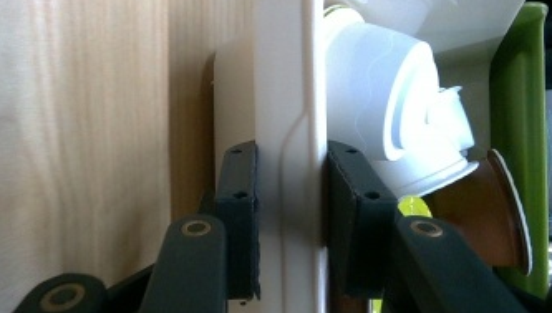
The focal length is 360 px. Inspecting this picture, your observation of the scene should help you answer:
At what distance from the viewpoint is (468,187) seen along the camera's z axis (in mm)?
179

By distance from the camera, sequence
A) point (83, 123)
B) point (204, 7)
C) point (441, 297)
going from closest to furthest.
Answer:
point (441, 297)
point (83, 123)
point (204, 7)

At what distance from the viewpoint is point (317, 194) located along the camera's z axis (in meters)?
0.092

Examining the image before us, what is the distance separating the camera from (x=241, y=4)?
0.184 m

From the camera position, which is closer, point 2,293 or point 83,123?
point 2,293

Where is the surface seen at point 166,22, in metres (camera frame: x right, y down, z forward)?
(-0.040, -0.049, 0.130)

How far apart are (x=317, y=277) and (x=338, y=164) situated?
0.096 ft

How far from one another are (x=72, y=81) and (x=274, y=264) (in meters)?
0.073

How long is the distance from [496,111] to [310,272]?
0.136m

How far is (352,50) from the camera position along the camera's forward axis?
0.117m

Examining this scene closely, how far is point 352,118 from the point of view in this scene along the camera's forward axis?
0.113 meters

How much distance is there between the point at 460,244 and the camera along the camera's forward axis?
66mm

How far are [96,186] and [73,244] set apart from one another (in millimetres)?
17

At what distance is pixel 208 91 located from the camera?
15.5 cm

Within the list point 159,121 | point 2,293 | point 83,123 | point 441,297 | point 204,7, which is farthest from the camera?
point 204,7

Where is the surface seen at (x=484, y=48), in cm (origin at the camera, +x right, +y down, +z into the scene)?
(9.8, -5.1, 17.4)

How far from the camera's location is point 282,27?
94 millimetres

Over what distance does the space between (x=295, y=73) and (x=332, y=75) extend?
27 millimetres

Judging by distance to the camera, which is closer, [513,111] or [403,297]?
[403,297]

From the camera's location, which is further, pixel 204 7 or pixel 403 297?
pixel 204 7

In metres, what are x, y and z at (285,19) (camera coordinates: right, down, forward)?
(0.002, -0.035, 0.093)

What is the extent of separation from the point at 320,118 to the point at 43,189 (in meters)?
0.072

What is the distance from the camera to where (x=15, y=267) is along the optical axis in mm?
80
